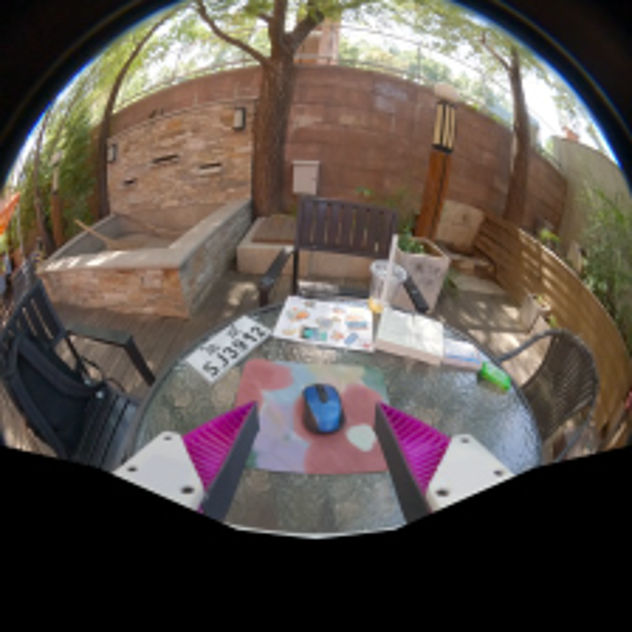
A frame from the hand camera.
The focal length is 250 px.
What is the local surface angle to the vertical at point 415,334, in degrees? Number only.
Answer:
88
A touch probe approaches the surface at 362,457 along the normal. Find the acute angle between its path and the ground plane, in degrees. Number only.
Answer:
90
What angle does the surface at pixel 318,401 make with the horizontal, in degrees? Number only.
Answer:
15
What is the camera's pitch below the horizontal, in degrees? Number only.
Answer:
38
